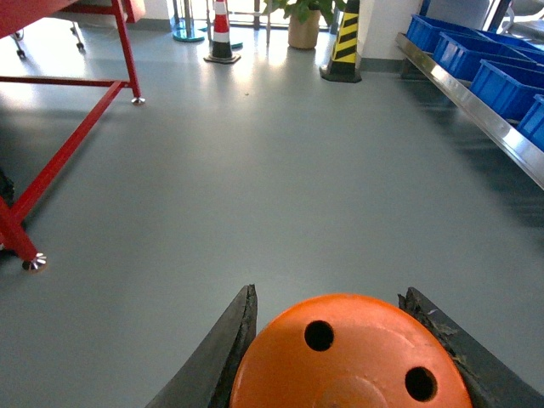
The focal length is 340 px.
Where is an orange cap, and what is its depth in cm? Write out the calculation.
Pixel: (337, 350)
Opposite edges: (247, 351), (444, 351)
Apparent size = 444 − 247 = 197 px
Physical size ≈ 4.0 cm
Distance from the camera = focal length × physical size ÷ apparent size = 340 × 4.0 ÷ 197 = 6.9 cm
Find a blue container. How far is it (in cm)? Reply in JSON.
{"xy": [460, 54], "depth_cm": 201.6}
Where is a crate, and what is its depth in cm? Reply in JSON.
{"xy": [429, 37], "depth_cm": 234.9}
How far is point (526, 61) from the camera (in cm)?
207.7
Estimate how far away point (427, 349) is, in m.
0.067
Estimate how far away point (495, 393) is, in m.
0.062
